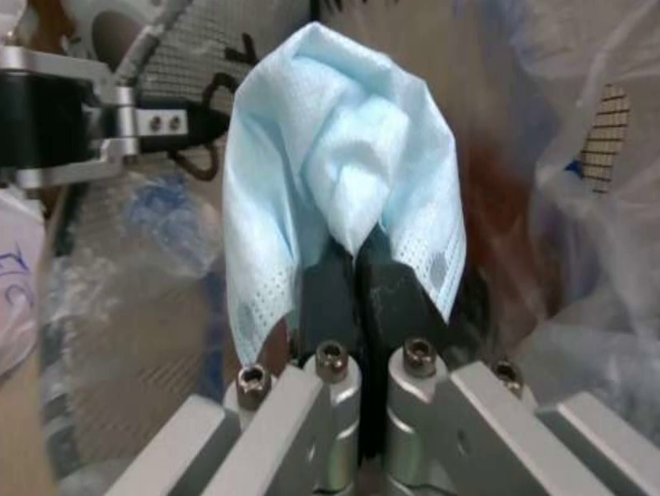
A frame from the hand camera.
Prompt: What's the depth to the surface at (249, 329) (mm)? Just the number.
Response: 125

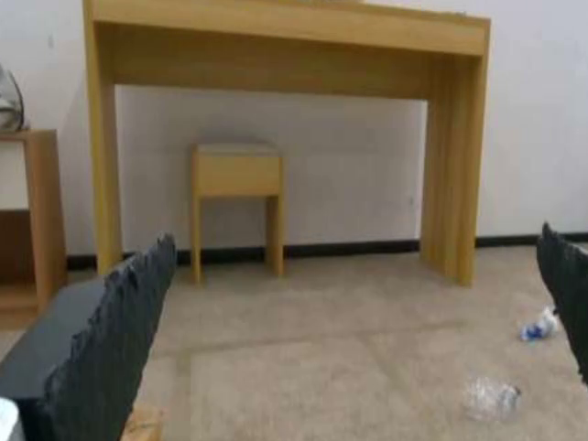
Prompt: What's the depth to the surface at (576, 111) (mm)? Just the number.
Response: 2333

